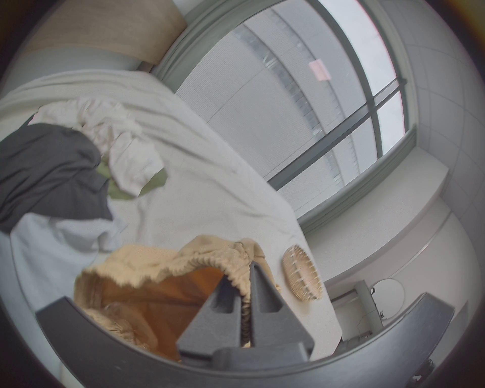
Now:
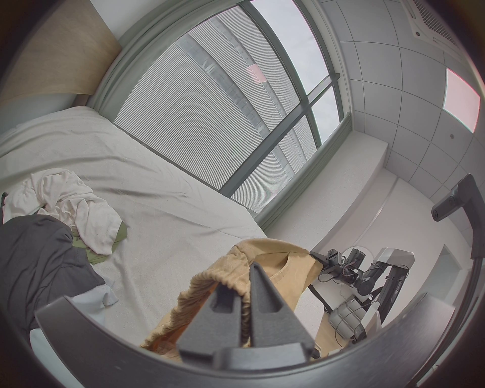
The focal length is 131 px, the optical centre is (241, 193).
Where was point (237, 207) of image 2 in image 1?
[283, 202]
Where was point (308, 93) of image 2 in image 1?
[374, 95]
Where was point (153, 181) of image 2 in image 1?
[206, 149]
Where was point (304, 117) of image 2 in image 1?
[367, 121]
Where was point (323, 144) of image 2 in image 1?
[384, 155]
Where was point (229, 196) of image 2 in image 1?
[276, 190]
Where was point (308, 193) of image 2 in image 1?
[359, 206]
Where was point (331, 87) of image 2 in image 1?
[398, 93]
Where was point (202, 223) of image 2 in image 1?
[248, 203]
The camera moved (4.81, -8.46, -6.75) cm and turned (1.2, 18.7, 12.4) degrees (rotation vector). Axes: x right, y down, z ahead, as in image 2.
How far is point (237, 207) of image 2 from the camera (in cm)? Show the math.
In image 1: (283, 202)
Lens distortion: small
Corrected for the turn = (283, 202) rotated by (-1.2, -18.7, -12.4) degrees = (240, 200)
Parallax in y = 200 - 207 = -7 px, too small to triangulate
Depth by eye ~ 147.0 cm
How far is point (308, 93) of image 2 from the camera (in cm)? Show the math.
In image 1: (374, 95)
Lens distortion: too large to triangulate
Depth by eye ~ 138.2 cm
